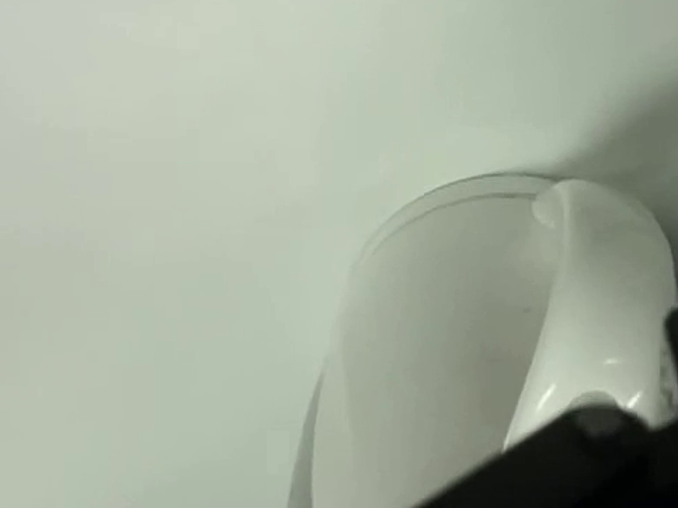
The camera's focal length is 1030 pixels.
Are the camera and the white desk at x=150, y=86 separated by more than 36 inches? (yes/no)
No
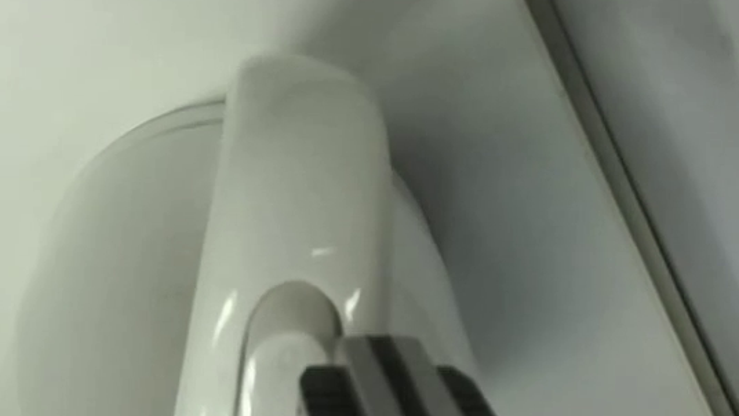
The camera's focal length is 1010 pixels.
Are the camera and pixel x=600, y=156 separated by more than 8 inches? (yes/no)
Yes
